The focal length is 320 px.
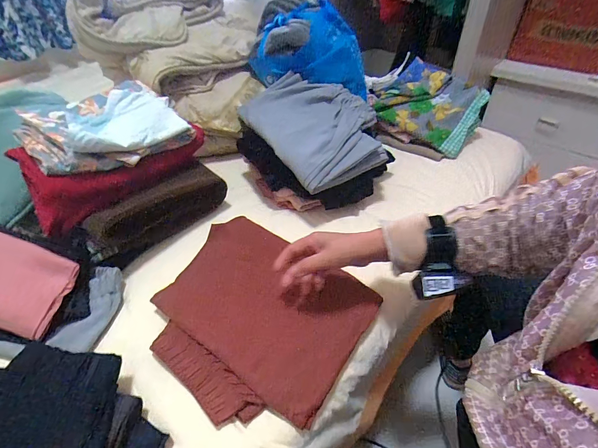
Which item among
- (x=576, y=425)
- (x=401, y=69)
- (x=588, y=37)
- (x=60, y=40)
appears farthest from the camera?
(x=60, y=40)

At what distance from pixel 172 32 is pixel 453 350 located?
0.97m

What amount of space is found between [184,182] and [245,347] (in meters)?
0.30

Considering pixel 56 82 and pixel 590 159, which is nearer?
pixel 590 159

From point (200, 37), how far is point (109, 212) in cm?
45.6

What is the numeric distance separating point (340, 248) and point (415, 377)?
2.008 ft

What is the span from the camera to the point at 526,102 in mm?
1230

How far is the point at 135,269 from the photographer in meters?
0.54

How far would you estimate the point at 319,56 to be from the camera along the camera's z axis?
72.1cm

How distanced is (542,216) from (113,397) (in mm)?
513

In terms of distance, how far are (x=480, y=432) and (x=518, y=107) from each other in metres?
1.34

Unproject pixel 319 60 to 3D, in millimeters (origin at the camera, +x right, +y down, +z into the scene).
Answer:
(46, -367, 723)

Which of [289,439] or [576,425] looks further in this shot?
[289,439]

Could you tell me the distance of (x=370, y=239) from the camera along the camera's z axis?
417 mm

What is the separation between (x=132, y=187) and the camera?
1.706ft

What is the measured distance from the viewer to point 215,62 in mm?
713

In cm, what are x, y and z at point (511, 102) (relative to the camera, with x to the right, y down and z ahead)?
(81.5, -46.5, 124.0)

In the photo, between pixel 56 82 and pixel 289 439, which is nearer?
pixel 289 439

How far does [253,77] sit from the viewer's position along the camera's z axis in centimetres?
76.9

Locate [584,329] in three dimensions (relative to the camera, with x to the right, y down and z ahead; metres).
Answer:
(0.168, 0.062, 0.190)

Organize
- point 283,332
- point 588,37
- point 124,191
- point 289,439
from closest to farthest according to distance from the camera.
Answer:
point 289,439
point 283,332
point 124,191
point 588,37

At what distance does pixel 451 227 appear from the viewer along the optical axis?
15.50 inches

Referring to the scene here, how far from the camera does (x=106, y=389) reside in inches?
15.06
